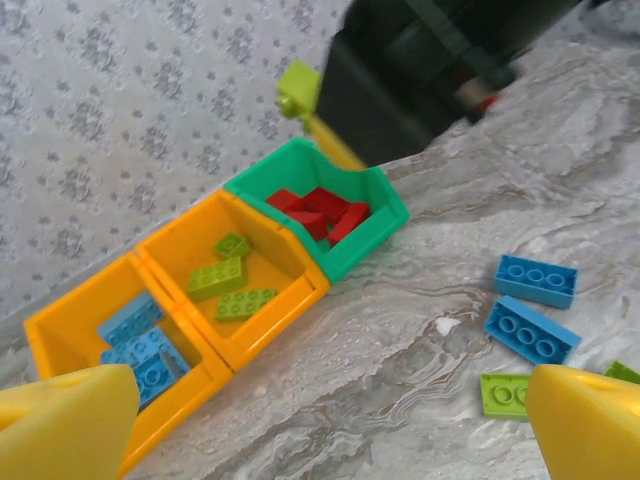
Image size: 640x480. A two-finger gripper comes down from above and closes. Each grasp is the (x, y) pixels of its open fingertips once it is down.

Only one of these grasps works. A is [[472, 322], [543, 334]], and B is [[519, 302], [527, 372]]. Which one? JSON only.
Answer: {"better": "B", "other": "finger_hits_object"}

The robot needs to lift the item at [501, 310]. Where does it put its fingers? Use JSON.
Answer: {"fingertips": [[517, 376], [565, 323]]}

